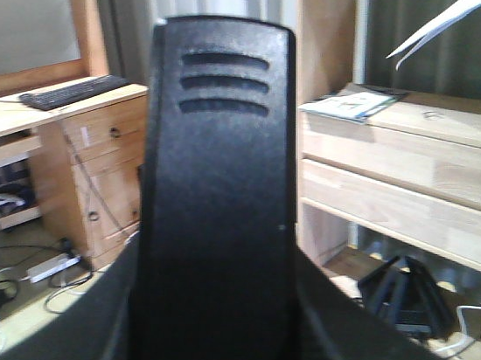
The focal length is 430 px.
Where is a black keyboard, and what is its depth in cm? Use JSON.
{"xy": [73, 91], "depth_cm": 176.1}
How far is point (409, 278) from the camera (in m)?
1.322
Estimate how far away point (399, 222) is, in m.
1.196
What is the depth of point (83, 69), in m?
2.179
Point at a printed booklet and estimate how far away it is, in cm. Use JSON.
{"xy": [352, 104], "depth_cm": 123.5}
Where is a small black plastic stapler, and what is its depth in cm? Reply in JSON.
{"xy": [406, 298], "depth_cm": 132.1}
